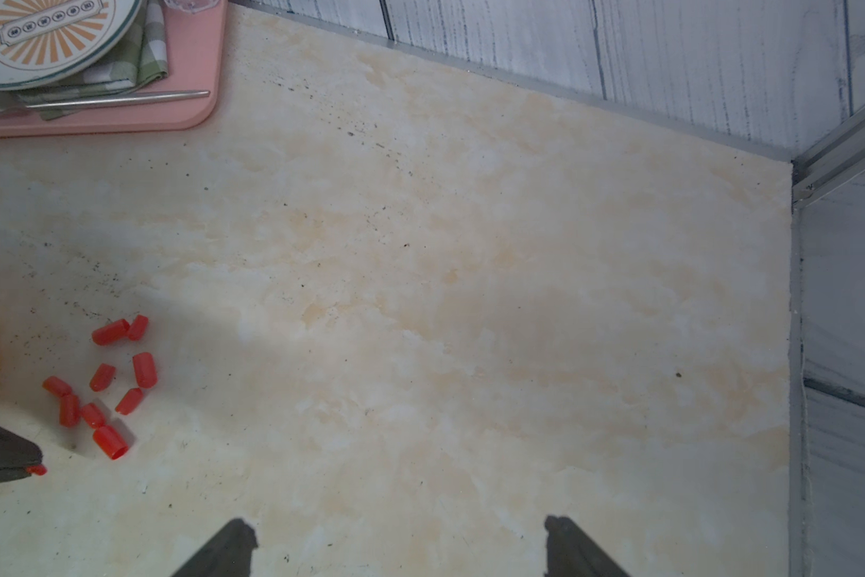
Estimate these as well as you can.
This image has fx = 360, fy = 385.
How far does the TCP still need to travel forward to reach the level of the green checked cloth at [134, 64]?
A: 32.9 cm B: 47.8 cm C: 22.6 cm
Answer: A
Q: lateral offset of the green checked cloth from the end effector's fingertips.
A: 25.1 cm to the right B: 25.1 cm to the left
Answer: B
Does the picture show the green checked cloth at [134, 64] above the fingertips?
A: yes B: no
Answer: A
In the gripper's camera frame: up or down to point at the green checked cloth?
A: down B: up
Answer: B
